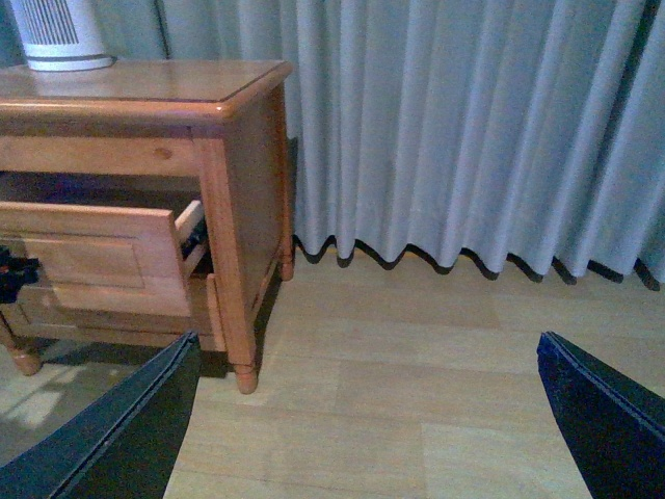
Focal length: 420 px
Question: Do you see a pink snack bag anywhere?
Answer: No

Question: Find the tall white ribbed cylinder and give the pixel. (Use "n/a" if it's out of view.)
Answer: 57,35

